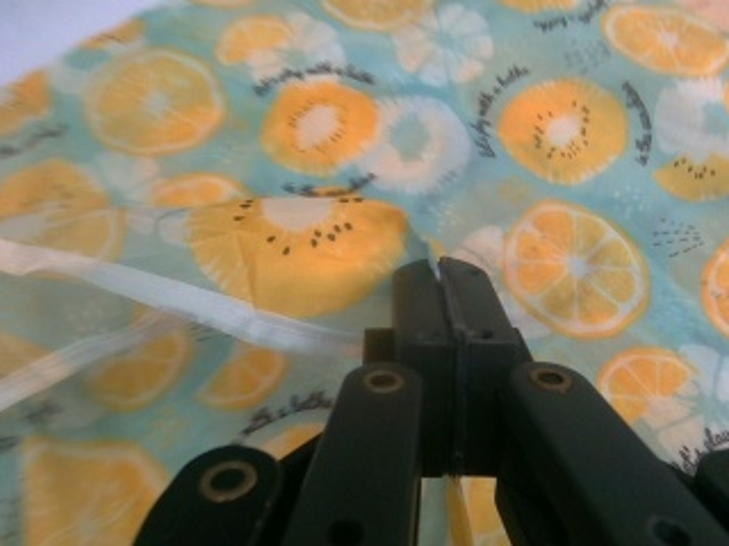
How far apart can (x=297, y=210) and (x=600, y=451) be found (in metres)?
0.14

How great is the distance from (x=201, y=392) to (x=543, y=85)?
0.558 ft

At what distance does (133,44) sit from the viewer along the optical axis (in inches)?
8.43

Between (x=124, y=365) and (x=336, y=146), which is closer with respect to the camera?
(x=124, y=365)

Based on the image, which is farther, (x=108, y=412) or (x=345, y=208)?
(x=345, y=208)

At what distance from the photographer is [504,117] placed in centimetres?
19.2

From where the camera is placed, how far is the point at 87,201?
7.37 inches

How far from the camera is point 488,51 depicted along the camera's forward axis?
0.20 m

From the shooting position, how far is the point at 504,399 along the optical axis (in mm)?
73

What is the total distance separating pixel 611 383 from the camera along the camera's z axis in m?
0.15

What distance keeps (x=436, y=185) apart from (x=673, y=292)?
9.0 cm

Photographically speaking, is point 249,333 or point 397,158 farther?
point 397,158

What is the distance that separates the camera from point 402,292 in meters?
0.10

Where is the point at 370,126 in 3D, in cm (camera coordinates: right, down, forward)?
(0.2, -5.8, 19.4)

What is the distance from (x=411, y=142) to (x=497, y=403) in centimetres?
13.3

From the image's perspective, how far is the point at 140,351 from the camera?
15.9 centimetres

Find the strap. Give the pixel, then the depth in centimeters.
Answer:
(80, 267), 16.7 centimeters

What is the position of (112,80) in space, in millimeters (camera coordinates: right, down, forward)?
(-103, -79, 207)

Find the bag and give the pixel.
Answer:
(593,137)
